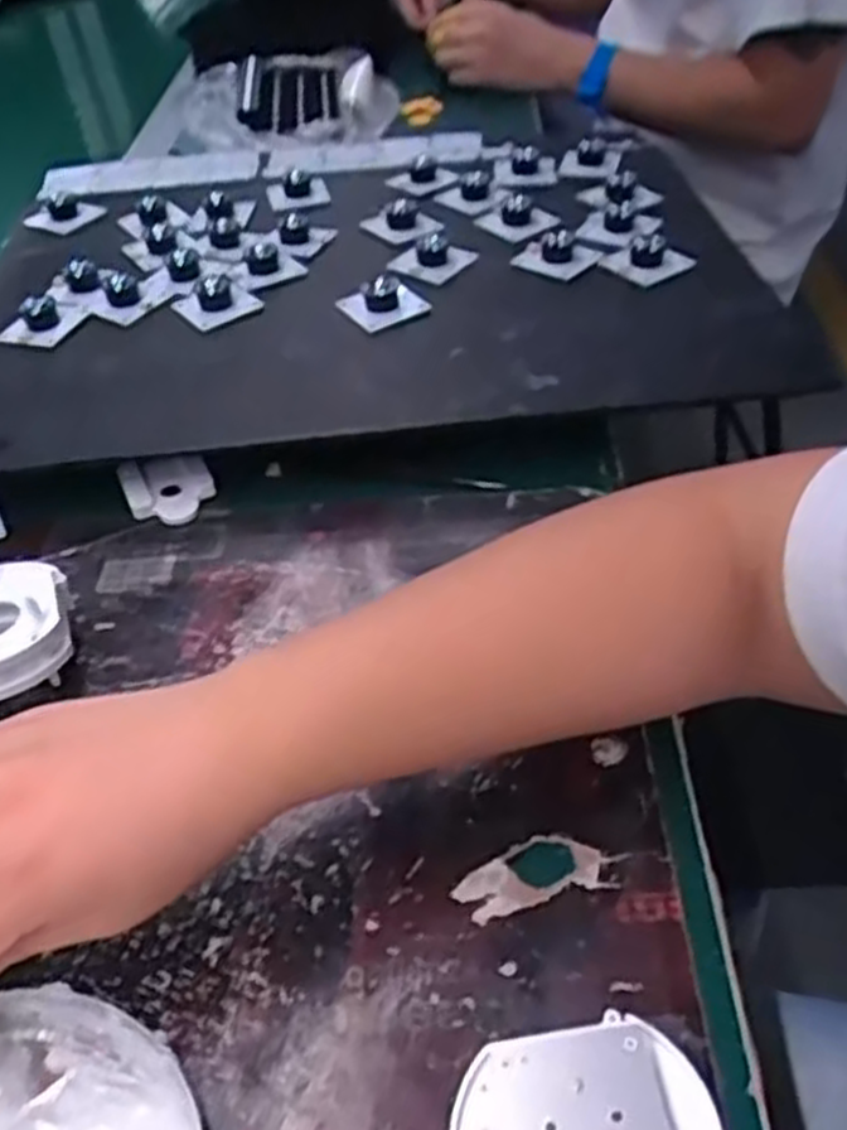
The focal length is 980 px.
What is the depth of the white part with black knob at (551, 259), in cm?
62.6
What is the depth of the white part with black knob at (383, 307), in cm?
59.1
